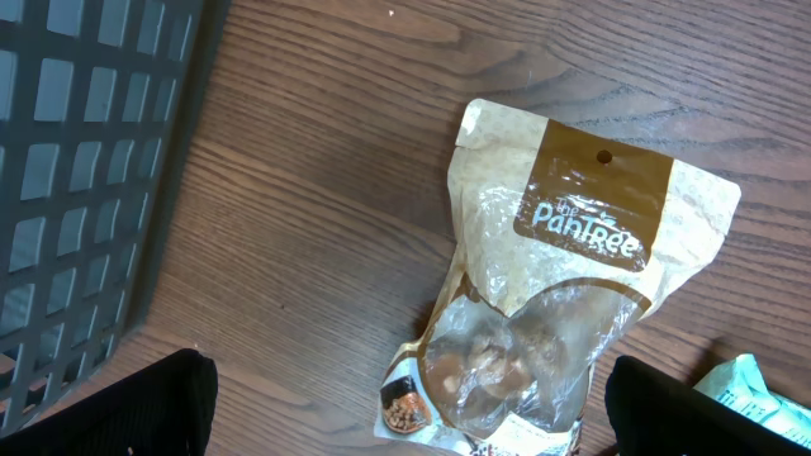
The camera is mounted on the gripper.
Q1. If the teal packet at column 733, row 384 stays put and the Pantree pouch at column 592, row 219 is nudged sideways toward it, is the Pantree pouch at column 592, row 219 nudged left or right?
A1. right

Q2. Pushing the Pantree pouch at column 592, row 219 in a straight line until it touches the teal packet at column 733, row 384: which way does the Pantree pouch at column 592, row 219 travel in the camera's view, left or right?
A2. right

